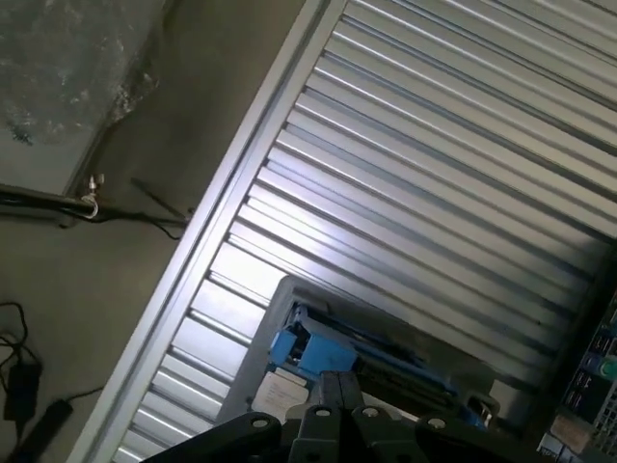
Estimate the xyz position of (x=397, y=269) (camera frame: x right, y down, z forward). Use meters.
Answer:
(0.084, 0.031, 0.354)

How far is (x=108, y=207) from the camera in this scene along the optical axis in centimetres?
46.0

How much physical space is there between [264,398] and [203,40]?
123.2 cm

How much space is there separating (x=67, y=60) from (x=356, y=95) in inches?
39.60

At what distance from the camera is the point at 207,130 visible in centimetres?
120.6

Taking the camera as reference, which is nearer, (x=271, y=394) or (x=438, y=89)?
(x=271, y=394)

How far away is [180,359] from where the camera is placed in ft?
1.167

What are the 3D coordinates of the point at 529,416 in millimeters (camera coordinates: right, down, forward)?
(202, 164, 342)

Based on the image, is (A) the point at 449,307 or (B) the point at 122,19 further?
(B) the point at 122,19

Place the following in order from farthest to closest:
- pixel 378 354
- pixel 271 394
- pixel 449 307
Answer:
pixel 449 307 > pixel 271 394 > pixel 378 354

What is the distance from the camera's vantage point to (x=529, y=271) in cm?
35.1

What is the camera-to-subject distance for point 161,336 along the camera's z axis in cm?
35.6

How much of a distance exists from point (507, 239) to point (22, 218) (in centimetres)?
140.9

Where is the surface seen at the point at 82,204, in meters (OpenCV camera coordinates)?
(-0.250, -0.035, 0.417)

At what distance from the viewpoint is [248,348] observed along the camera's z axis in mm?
348

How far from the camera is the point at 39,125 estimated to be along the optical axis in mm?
1047

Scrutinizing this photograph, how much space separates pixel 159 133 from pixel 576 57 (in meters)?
1.135

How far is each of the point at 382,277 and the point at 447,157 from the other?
0.424ft

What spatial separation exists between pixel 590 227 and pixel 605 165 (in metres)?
0.061

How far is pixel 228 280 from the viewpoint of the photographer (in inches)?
14.11

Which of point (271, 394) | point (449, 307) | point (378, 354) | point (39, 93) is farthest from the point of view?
point (39, 93)

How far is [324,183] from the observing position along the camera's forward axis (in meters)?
0.361
